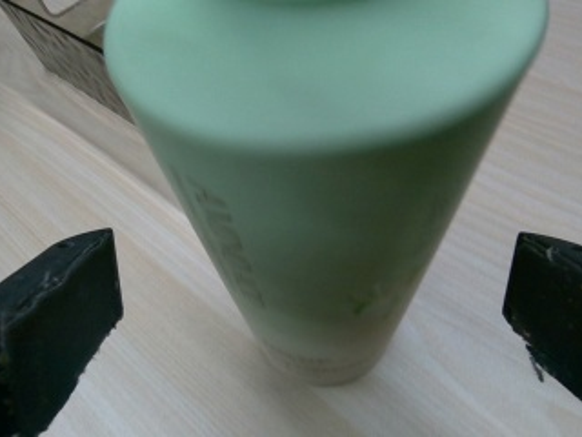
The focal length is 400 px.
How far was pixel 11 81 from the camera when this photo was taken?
372 millimetres

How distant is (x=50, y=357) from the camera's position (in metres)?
0.065

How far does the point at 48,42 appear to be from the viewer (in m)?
0.306

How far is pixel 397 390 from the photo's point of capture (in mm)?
203

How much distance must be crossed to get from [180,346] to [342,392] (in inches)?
3.64

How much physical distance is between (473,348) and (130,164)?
0.261 meters

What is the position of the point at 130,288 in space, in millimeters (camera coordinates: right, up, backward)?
(-101, -44, -244)

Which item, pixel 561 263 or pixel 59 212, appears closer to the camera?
pixel 561 263

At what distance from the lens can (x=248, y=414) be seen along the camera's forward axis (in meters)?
0.202

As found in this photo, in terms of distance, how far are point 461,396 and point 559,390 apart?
47 mm

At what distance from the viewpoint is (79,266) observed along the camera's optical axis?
2.87 inches

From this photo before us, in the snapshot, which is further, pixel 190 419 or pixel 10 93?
pixel 10 93

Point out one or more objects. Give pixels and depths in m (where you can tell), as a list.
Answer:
- table (8,208): 0.287 m
- bottle (319,208)

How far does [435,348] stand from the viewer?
0.700ft

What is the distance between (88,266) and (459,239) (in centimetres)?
22.2

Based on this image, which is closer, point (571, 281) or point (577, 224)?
point (571, 281)

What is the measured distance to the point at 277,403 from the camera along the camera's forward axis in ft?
0.669

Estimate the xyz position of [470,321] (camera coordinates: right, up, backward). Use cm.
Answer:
(9.8, -5.6, -21.9)
